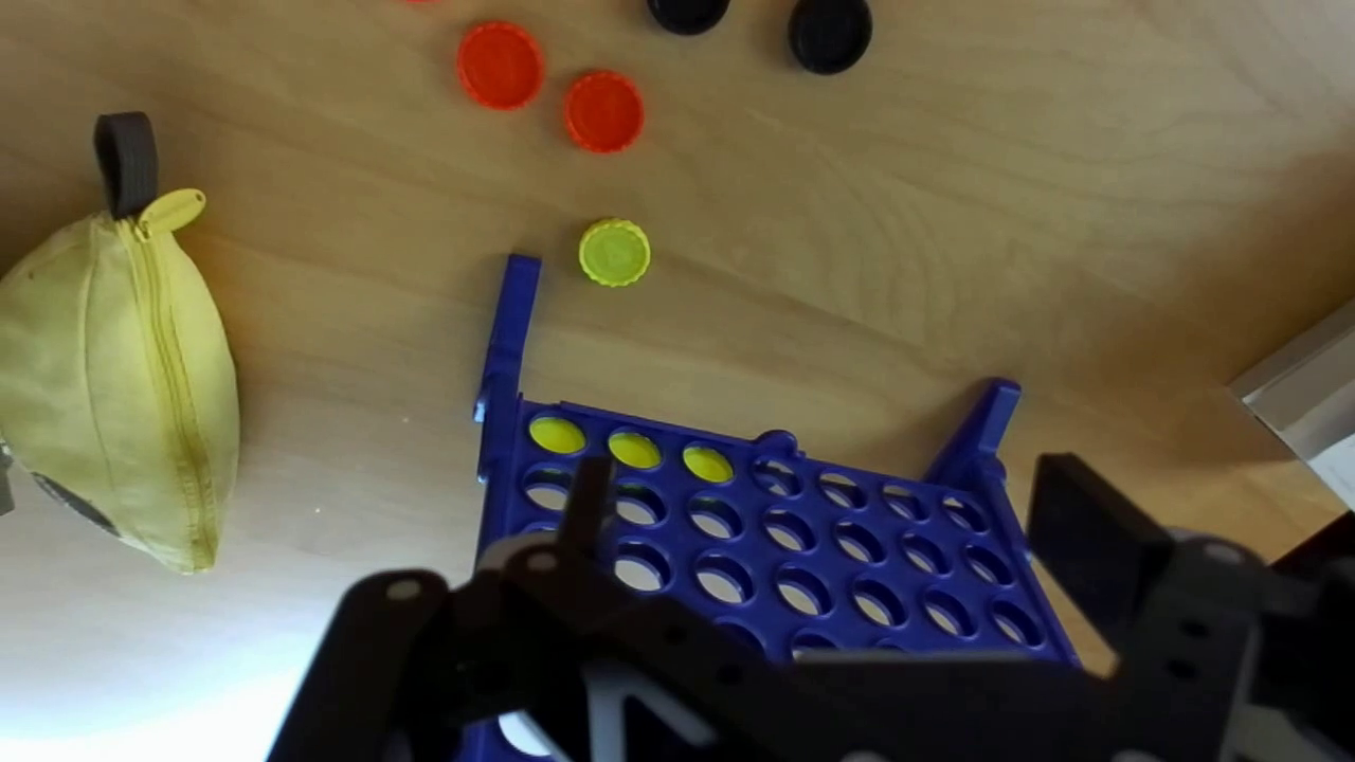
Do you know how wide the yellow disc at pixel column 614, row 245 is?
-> 3.2 cm
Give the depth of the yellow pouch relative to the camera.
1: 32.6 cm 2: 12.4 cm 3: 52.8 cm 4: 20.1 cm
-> 1
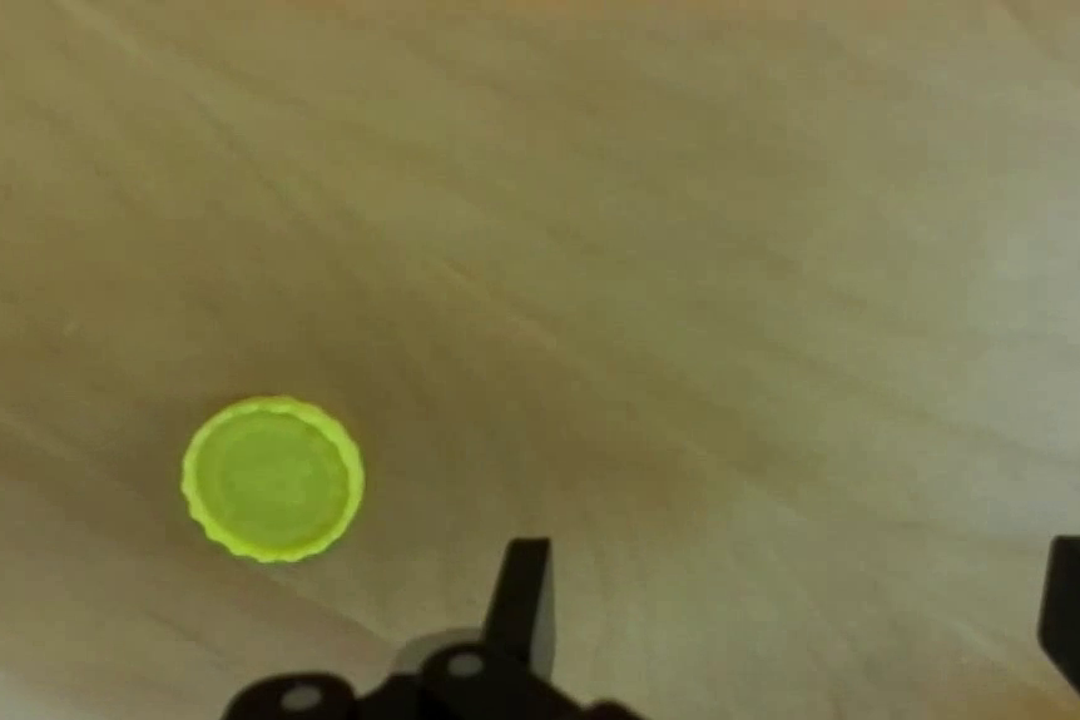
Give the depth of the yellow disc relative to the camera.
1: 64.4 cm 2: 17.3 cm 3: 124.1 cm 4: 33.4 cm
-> 2
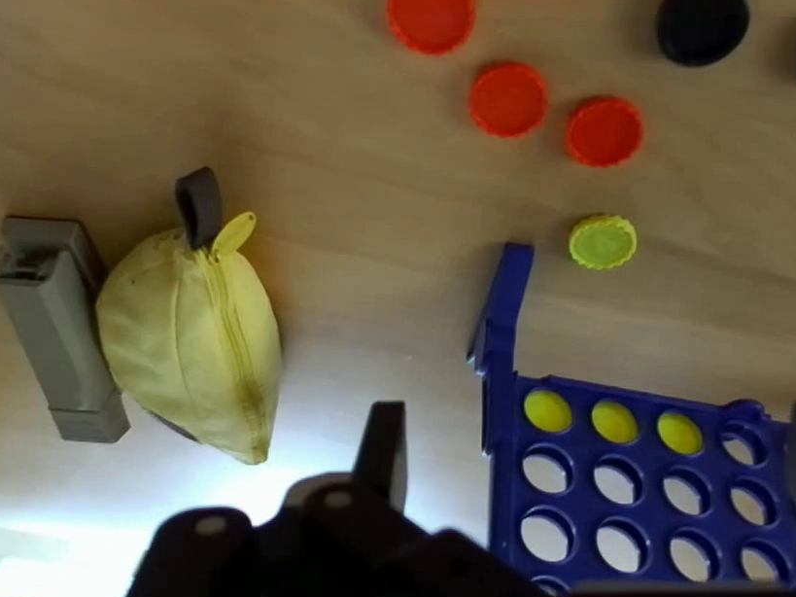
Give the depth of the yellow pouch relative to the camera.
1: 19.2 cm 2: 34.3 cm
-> 2
